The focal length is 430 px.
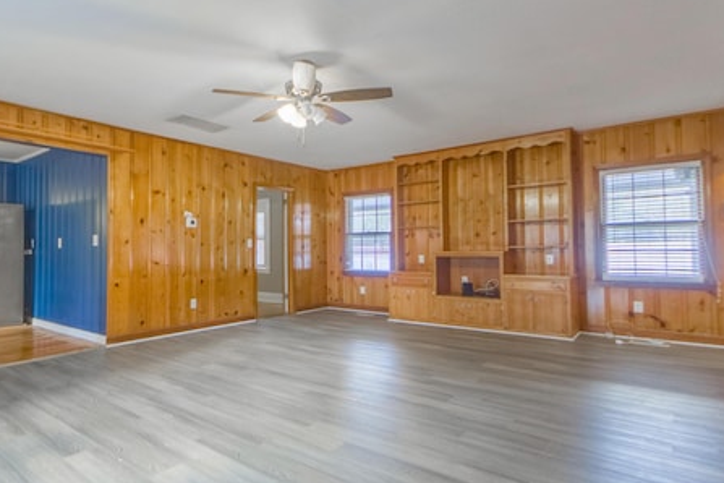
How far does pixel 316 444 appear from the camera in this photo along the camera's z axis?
2493 millimetres

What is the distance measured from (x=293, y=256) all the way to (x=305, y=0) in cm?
535

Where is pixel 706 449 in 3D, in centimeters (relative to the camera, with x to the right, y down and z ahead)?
(189, 115, 264)

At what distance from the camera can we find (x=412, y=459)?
7.79 feet

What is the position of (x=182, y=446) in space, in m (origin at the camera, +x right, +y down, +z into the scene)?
(-1.04, 1.17, 2.40)

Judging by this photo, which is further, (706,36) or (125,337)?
(125,337)

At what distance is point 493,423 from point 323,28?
2.80 m

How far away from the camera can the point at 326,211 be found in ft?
27.1

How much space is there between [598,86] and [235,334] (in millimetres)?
4806

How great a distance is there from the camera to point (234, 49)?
9.99 ft

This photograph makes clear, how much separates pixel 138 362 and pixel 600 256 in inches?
220

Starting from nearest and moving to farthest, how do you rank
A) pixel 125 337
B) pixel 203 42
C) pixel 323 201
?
pixel 203 42
pixel 125 337
pixel 323 201

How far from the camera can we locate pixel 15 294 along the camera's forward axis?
580 cm

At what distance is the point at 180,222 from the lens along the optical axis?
5544 millimetres

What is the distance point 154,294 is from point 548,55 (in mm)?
4879

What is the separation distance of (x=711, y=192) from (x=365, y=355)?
169 inches

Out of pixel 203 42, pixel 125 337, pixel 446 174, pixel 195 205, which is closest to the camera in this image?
pixel 203 42

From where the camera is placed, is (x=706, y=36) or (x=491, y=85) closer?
(x=706, y=36)

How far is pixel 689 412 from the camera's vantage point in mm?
3202

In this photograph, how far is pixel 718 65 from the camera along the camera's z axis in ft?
12.7

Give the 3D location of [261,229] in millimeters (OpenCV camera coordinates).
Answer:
(-2212, -274, 9131)

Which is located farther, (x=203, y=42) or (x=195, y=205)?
(x=195, y=205)

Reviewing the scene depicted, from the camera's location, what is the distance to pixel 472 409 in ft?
10.3
